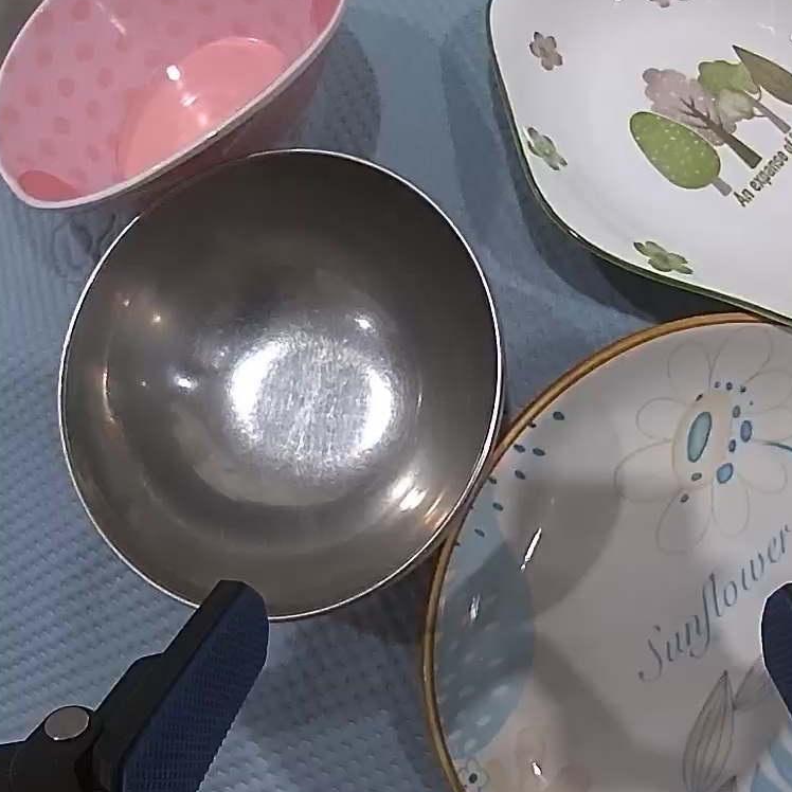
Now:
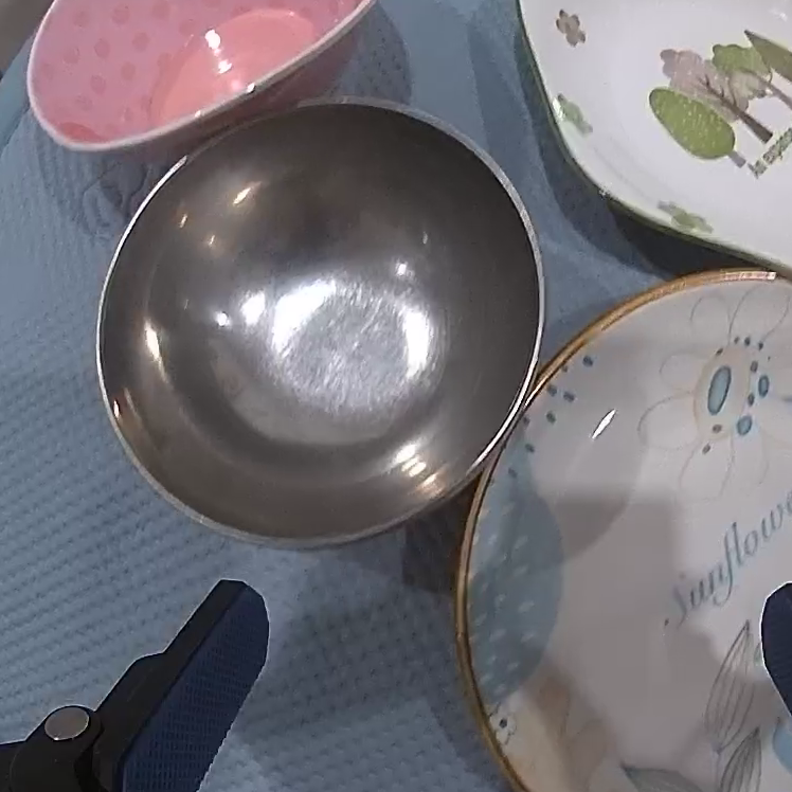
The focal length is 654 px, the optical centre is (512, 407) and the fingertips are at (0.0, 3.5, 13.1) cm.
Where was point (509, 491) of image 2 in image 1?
[477, 550]
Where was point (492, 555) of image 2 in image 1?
[461, 614]
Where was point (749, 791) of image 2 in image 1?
out of view
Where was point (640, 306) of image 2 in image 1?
[613, 356]
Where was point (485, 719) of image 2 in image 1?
[455, 774]
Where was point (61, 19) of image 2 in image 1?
[23, 60]
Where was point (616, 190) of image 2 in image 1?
[589, 230]
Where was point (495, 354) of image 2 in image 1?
[455, 415]
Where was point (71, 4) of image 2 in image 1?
[32, 43]
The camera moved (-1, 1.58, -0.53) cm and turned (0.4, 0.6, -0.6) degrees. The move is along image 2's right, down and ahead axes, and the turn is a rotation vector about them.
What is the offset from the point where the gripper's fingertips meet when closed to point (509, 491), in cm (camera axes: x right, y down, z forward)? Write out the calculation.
Match in image 1: (477, 550)
Lens distortion: small
Corrected for the turn = (477, 550) rotated by (-0.4, -0.6, 0.6) degrees = (469, 554)
Parallax in y = 554 − 491 = 63 px
Pixels from centre = 554 − 407 = 147 px
Depth = (focal length × move down − pixels from centre × move ahead) / parallax = (654 × 1.58 − 147 × (-0.53)) / 63 = (1033.32 − (-77.91)) / 63 = 1111.23 / 63 = 17.6 cm
Right of the camera = (x − centre x) × depth / focal length = (509 − 512) × 17.6 / 654 = -0.1 cm
Down from the camera = (y − centre y) × depth / focal length = (491 − 407) × 17.6 / 654 = 2.3 cm
Offset = (right, down, depth) − fingertips = (-0.1, 2.3, 17.6) − (0.0, 3.5, 13.1) = (-0.1, -1.2, 4.5) cm
Between the fingers? no
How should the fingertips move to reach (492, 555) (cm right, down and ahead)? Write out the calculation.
Match in image 1: (461, 614)
Lens distortion: too large to triangulate
Depth ≈ 17.6 cm
Right of the camera = (x − centre x) × depth / focal length = (492 − 512) × 17.6 / 654 = -0.5 cm
Down from the camera = (y − centre y) × depth / focal length = (555 − 407) × 17.6 / 654 = 4.0 cm
Offset = (right, down, depth) − fingertips = (-0.5, 4.0, 17.6) − (0.0, 3.5, 13.1) = (-0.5, 0.5, 4.5) cm
Between the fingers? no
